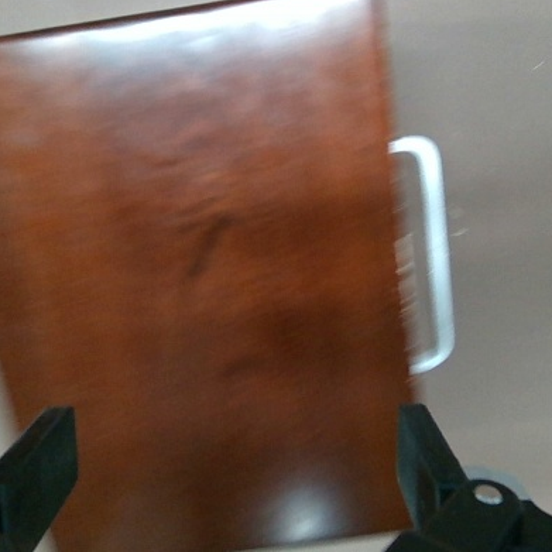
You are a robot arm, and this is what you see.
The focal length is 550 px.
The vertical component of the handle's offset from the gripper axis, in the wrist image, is 10 cm up.
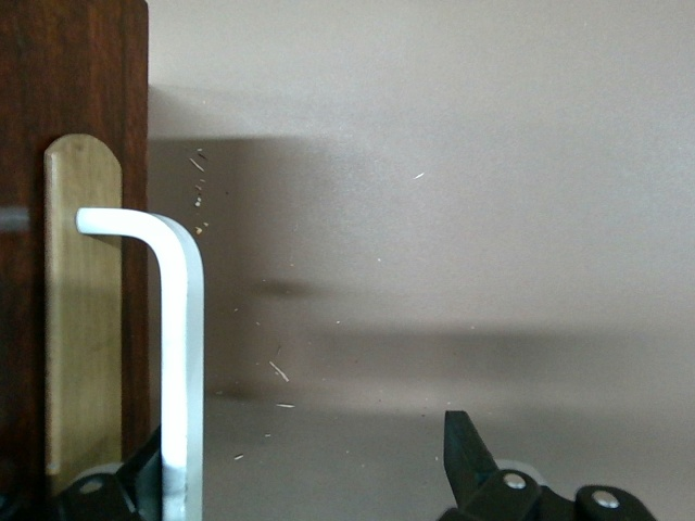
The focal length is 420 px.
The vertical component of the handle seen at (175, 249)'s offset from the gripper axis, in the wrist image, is 7 cm up.
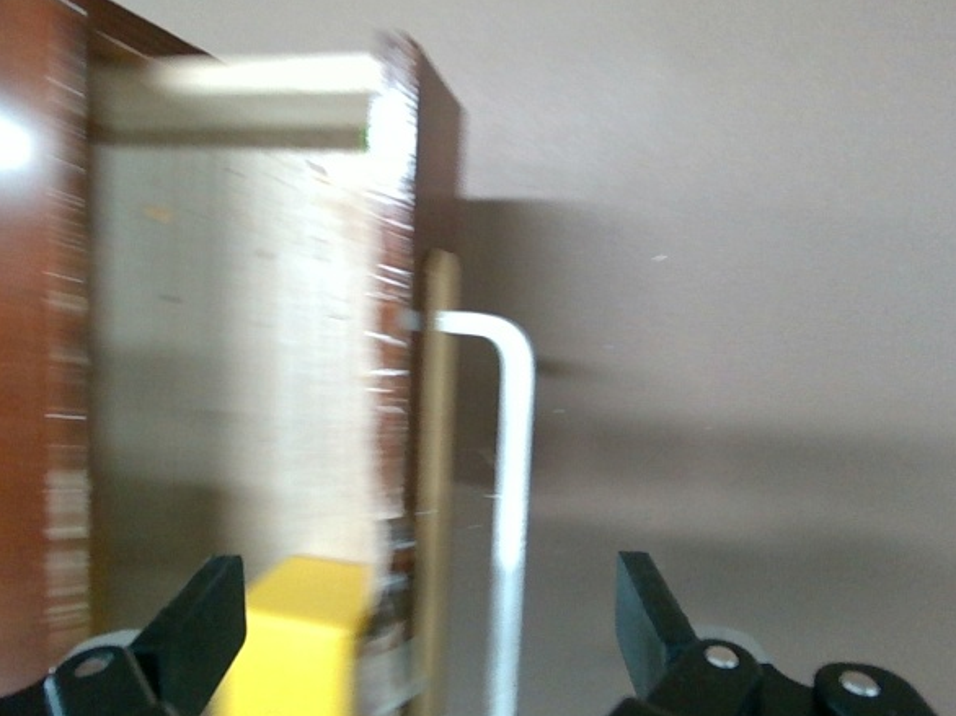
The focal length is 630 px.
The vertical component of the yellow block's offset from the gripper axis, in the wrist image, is 5 cm down.
